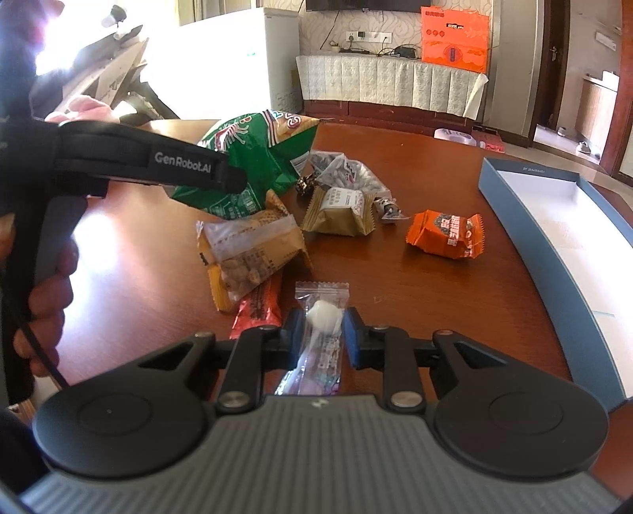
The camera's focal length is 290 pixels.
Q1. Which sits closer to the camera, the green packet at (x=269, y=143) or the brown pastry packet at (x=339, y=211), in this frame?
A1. green packet

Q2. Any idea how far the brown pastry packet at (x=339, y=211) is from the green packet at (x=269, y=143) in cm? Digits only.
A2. 8

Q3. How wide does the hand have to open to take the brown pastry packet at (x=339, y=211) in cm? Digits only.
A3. 6

